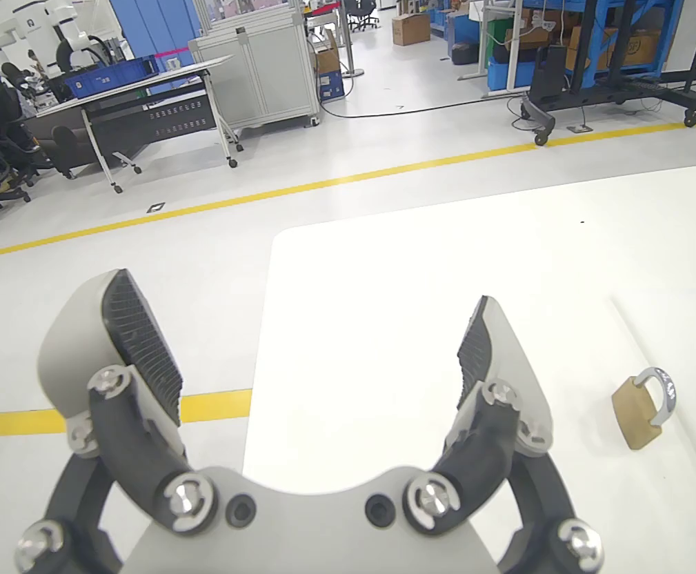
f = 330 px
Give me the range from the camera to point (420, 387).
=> 31.2 centimeters
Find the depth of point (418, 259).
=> 43.6 centimeters
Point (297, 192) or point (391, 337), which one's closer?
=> Point (391, 337)
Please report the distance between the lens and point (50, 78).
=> 258.6 centimeters
